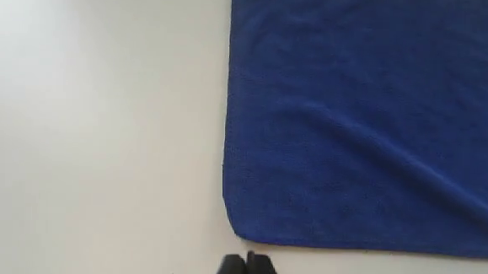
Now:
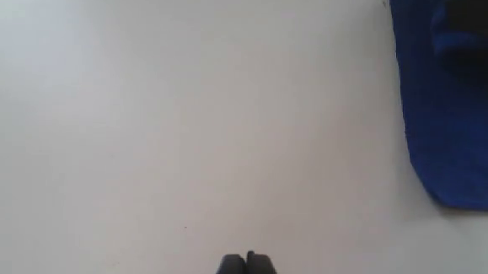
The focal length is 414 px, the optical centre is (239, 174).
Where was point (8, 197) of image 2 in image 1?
out of view
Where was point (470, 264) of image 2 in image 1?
out of view
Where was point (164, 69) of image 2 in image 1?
[152, 111]
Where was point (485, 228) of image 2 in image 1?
[477, 272]
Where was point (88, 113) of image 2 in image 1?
[74, 157]
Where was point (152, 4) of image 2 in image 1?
[141, 45]
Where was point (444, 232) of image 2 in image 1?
out of view
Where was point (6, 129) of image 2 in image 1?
out of view
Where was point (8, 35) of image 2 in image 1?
out of view
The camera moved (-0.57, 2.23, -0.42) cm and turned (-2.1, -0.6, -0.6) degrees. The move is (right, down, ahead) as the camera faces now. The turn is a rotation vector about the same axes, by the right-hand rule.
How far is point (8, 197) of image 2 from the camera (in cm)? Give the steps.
Match in image 1: out of view, so can't triangulate
Depth by eye ≈ 31.5 cm
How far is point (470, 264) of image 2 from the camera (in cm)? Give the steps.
Match in image 1: out of view, so can't triangulate
Depth by eye ≈ 29.9 cm
